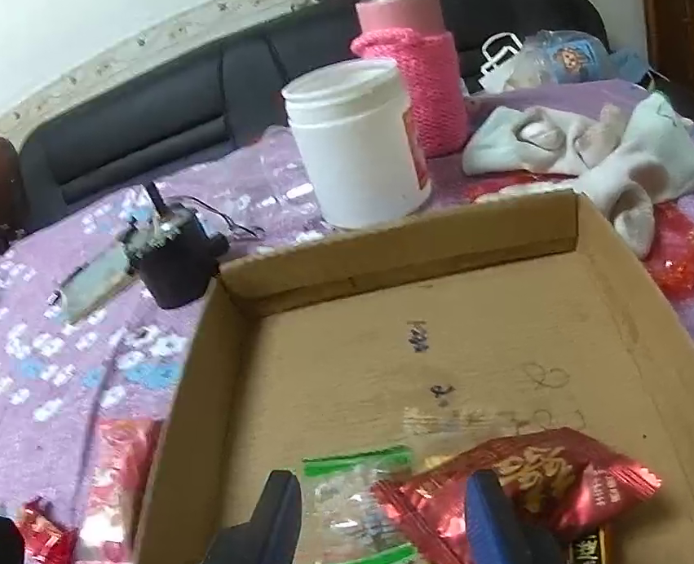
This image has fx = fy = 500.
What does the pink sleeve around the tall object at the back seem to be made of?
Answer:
Knitted or crocheted yarn
So how far away from us is the red foil packet @ (x=576, y=473) in this picture? Reply in plain English.
Answer:
Maybe 128mm.
Need depth of the pink-sleeved bottle @ (x=408, y=41) from the camera. Reply in plain English.
Answer:
It's about 360mm away.
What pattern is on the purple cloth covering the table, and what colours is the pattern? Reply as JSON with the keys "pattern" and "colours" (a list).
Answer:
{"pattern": "floral", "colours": ["white", "blue"]}
Taking 800mm as the threshold, is the surface at (x=174, y=11) beyond it from the camera?
Answer:
yes
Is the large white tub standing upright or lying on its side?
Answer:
The white tub is standing upright.
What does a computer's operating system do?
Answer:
It manages the computer's hardware and lets other programs run on it.
Tell me how far into the scene the white cloth @ (x=592, y=147) sits, measured from the camera. Reply in plain English.
Answer:
I'd say 291mm.
